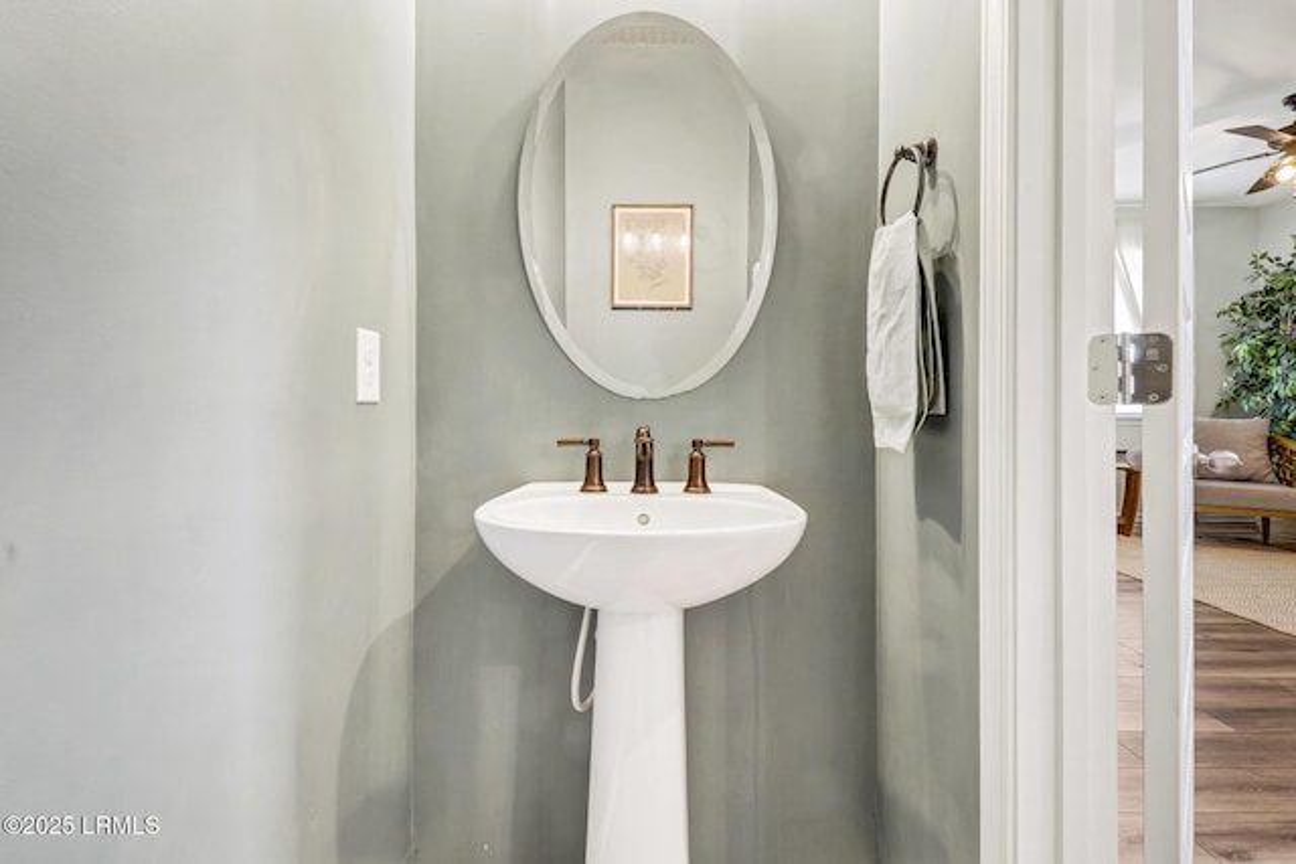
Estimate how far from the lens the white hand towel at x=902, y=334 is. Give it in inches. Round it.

Along the camera's viewing axis, the white hand towel at x=902, y=334 is 55 inches out.

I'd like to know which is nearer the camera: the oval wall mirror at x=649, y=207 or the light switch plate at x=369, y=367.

Between the oval wall mirror at x=649, y=207 and the light switch plate at x=369, y=367, the lens is nearest to the light switch plate.

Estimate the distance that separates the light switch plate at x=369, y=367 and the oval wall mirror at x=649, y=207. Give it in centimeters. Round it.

The 3D distance between the light switch plate at x=369, y=367 and the oval wall mirror at x=649, y=207 comes to 61 centimeters.

